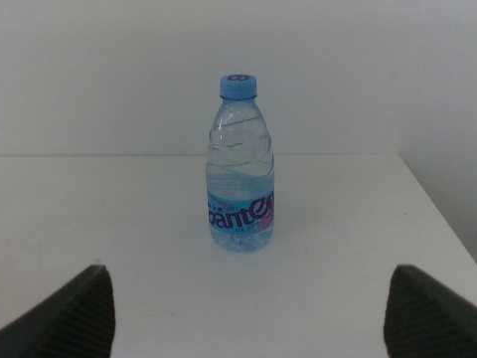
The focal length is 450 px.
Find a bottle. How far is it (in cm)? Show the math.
Location: (240, 173)
Edges: (239, 75), (239, 251)
Size in the image = 251 - 75 = 176 px
True size ≈ 16.6 cm
Distance from the camera = focal length × true size / size in the image = 450 × 16.6 / 176 = 42.4 cm
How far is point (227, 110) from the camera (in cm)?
39.8
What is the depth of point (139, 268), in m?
0.42
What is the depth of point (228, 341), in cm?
34.1
